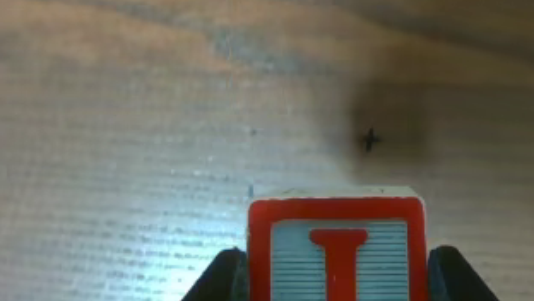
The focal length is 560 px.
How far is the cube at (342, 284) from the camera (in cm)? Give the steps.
Real span ≈ 2.7 cm
Opposite edges: (251, 286), (425, 283)
Span in pixels = √((425 − 251)² + (286 − 283)²) = 174 px
Distance = focal length × real span ÷ span in pixels = 560 × 2.7 ÷ 174 = 8.7 cm
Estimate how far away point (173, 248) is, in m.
0.163
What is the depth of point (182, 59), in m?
0.162
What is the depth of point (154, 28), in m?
0.163
